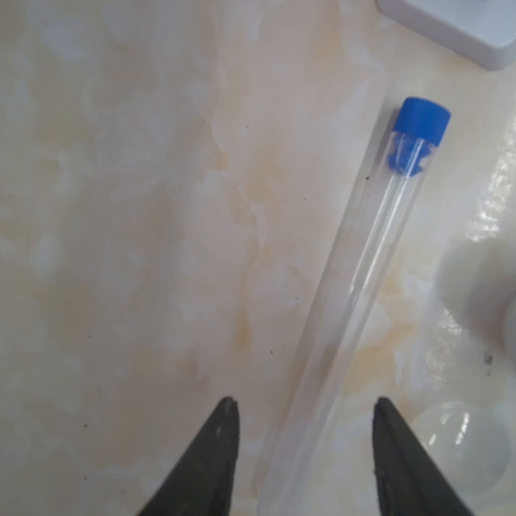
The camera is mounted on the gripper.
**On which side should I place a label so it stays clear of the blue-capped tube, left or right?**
left

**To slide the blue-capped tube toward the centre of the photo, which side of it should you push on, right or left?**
right

